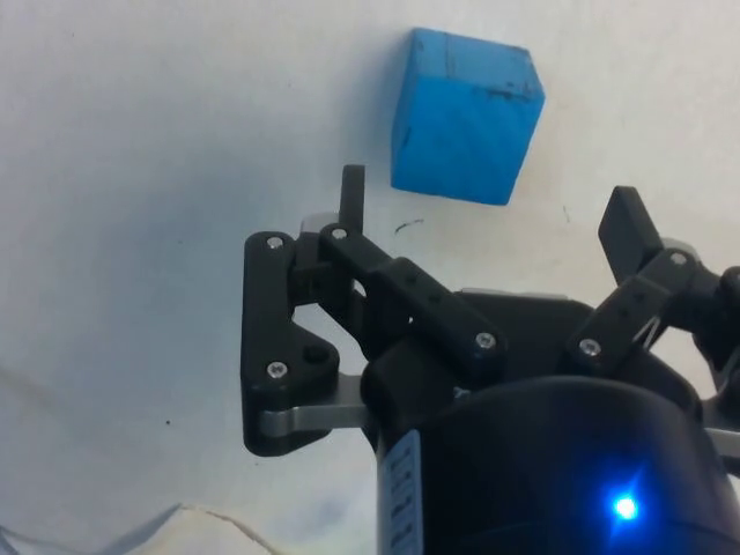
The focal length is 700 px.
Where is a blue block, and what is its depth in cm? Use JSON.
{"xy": [471, 101], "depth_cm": 26.1}
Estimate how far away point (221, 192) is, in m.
0.345
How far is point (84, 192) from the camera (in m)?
0.348
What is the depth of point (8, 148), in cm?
33.5
